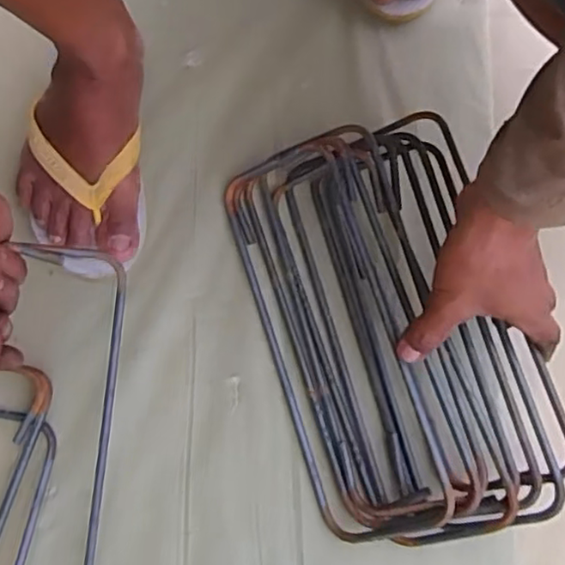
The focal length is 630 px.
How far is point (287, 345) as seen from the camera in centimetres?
51.6

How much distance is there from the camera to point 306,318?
521mm

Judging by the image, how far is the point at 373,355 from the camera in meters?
0.523

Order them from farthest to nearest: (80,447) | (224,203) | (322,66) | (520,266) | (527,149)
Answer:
1. (322,66)
2. (224,203)
3. (80,447)
4. (520,266)
5. (527,149)

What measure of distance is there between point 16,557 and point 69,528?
4.2 centimetres

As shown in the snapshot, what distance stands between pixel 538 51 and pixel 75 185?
44.9cm

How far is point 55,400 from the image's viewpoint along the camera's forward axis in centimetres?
48.2

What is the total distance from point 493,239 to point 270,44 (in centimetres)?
32.6

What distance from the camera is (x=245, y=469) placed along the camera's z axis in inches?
19.61

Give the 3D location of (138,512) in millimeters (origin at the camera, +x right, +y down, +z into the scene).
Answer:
(-111, 173, 478)

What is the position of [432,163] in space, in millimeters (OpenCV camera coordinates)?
(118, -97, 514)

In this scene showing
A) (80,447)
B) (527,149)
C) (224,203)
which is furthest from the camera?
(224,203)

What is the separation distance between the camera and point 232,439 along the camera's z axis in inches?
19.78

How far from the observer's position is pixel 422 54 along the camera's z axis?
0.606 meters

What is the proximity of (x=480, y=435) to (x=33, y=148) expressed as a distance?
16.16 inches

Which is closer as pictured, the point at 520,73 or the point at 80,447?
the point at 80,447

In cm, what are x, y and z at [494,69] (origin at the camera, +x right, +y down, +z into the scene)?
(20.3, -20.9, 62.2)

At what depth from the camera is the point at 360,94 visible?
58.6 cm

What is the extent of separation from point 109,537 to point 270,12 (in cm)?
50.0

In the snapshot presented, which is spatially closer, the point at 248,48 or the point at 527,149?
the point at 527,149

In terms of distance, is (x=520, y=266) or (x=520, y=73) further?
(x=520, y=73)

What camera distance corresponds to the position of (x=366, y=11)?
24.34 inches

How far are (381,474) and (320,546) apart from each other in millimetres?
71
